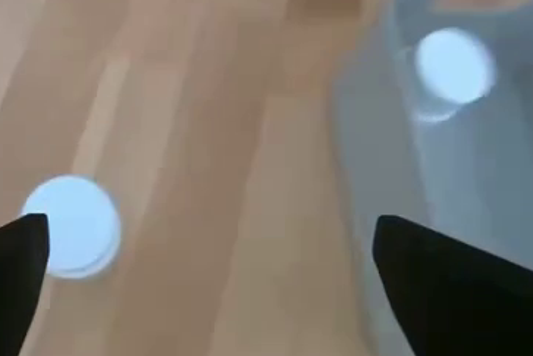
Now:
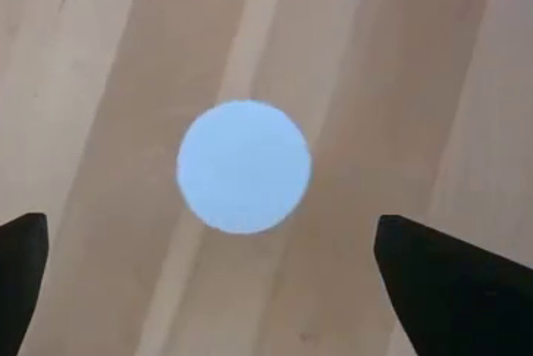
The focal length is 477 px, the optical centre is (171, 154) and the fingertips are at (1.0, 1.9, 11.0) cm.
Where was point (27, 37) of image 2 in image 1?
out of view
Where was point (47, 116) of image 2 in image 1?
out of view
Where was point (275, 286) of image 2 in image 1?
[111, 328]
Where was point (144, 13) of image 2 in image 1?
[9, 114]
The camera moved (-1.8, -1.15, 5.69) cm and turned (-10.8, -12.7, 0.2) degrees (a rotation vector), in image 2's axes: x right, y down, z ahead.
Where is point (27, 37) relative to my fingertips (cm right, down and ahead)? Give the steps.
Match in image 1: out of view, so can't triangulate
Estimated depth ≈ 21.3 cm
Right of the camera = (x - centre x) × depth / focal length = (27 - 171) × 21.3 / 477 = -6.4 cm
Down from the camera = (y - centre y) × depth / focal length = (37 - 154) × 21.3 / 477 = -5.2 cm
Offset = (right, down, depth) - fingertips = (-6.4, -5.2, 21.3) - (1.0, 1.9, 11.0) = (-7.4, -7.1, 10.3) cm
Would closing now pinch that exact spot? no
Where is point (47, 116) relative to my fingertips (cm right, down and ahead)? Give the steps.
Match in image 1: out of view, so can't triangulate
Estimated depth ≈ 20.8 cm
Right of the camera = (x - centre x) × depth / focal length = (47 - 171) × 20.8 / 477 = -5.4 cm
Down from the camera = (y - centre y) × depth / focal length = (116 - 154) × 20.8 / 477 = -1.7 cm
Offset = (right, down, depth) - fingertips = (-5.4, -1.7, 20.8) - (1.0, 1.9, 11.0) = (-6.4, -3.6, 9.8) cm
Would closing now pinch that exact spot? no
